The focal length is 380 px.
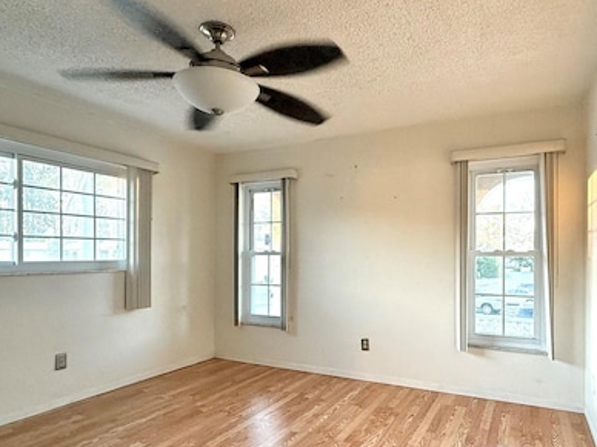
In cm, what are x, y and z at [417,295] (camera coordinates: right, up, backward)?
(111, -68, -332)

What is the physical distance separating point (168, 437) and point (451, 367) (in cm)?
227

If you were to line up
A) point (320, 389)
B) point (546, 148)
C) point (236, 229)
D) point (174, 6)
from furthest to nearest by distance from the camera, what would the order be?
point (236, 229), point (320, 389), point (546, 148), point (174, 6)

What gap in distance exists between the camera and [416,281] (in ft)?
10.9

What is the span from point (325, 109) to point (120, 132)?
6.04 ft

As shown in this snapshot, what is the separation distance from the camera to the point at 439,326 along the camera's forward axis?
10.4ft

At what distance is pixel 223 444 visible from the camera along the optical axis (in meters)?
2.33

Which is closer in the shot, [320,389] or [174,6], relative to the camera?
[174,6]

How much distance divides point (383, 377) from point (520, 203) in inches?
77.7

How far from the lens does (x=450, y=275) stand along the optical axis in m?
3.17

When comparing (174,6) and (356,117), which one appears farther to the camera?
(356,117)

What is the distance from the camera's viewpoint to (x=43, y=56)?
8.36ft

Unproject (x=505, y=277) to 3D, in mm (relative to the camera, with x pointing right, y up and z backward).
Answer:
(1760, -463, -2986)

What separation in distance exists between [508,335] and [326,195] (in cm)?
212

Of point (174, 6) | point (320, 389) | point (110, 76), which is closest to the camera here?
point (174, 6)

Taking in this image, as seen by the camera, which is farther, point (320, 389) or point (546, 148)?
point (320, 389)

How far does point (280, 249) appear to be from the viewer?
408cm

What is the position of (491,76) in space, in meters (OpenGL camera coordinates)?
(1.29, 0.96, -2.46)

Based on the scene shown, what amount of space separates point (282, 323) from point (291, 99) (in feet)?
7.95

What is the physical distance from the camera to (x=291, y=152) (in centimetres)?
412

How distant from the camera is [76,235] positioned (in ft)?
10.9

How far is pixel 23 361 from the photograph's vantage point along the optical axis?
115 inches

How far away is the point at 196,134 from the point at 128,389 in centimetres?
247
